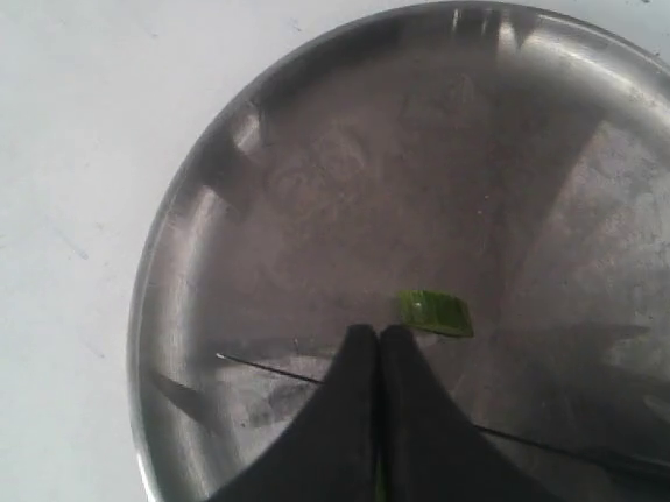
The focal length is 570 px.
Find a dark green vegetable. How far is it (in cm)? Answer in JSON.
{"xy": [434, 311], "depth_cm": 20.5}
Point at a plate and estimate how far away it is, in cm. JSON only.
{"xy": [501, 156], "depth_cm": 24.3}
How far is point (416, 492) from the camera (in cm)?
6.4
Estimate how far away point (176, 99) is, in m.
0.242
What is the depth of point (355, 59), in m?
0.240
